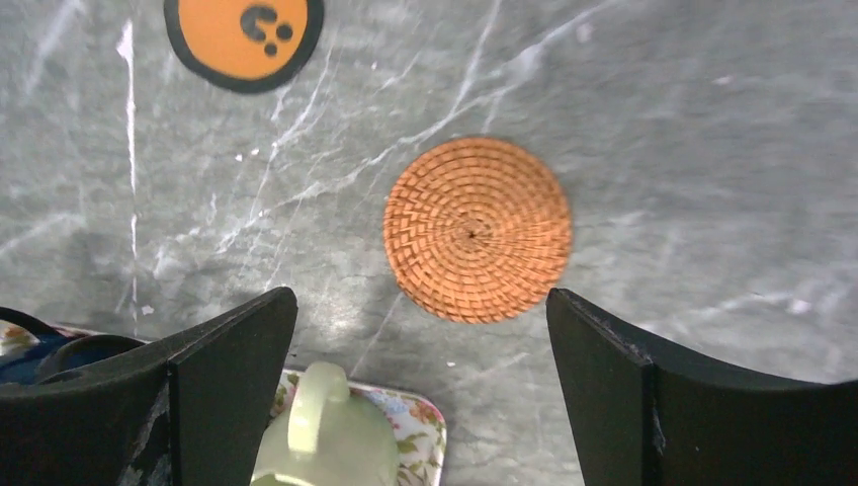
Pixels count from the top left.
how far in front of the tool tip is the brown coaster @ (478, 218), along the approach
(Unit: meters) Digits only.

0.090

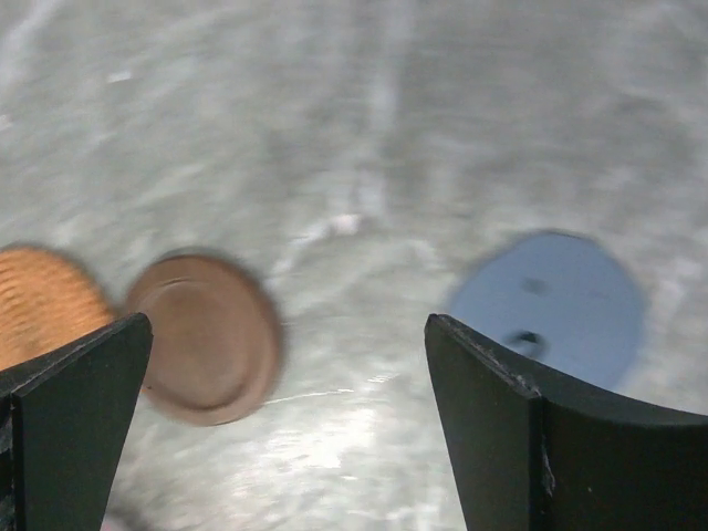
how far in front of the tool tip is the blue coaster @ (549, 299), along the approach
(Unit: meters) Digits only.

0.041

